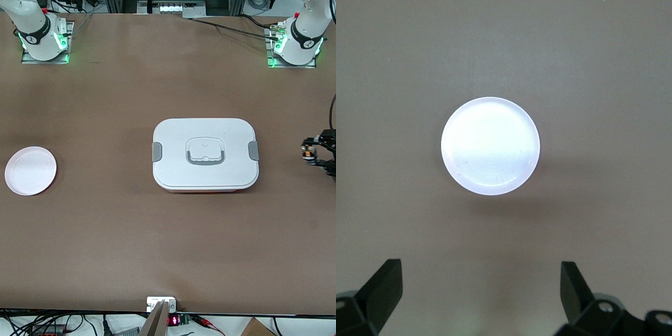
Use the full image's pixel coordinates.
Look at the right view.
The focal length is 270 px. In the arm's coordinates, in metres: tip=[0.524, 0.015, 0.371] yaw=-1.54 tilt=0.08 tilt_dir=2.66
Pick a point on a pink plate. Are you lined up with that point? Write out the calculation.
Pink plate: at (491, 146)
Spot straight below the gripper: (501, 164)
Offset right in the image ≈ -0.020 m
Offset up in the image ≈ 0.037 m
Image right, in the arm's axes = (cos(yaw), sin(yaw)) = (cos(-1.54), sin(-1.54)) = (0.031, -1.000)
Image up, in the arm's axes = (-sin(yaw), cos(yaw)) = (1.000, 0.031)
Move = offset right * image right + offset up * image up = -0.020 * (0.031, -1.000) + 0.037 * (1.000, 0.031) = (0.036, 0.021) m
Goal = tip + move = (0.524, 0.015) + (0.036, 0.021) = (0.560, 0.036) m
Distance to move = sqrt(0.036^2 + 0.021^2) = 0.042 m
Lined up (within 0.02 m)? 0.042 >= 0.02, so no
